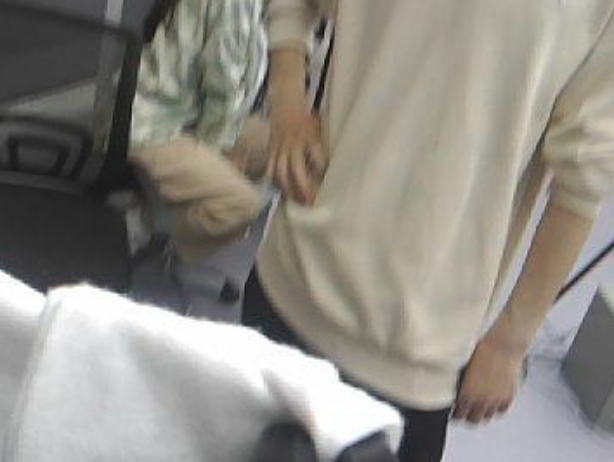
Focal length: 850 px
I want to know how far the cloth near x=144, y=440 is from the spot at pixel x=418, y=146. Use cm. 95.9 centimeters
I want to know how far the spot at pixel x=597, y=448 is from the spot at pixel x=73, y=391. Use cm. 260.6 centimeters
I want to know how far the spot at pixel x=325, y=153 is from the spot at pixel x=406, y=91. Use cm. 15.5 centimeters
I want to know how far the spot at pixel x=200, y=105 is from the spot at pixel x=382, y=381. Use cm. 131.8 centimeters
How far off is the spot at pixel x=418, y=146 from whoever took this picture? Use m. 1.063 meters
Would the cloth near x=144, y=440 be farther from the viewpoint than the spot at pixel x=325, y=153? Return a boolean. false
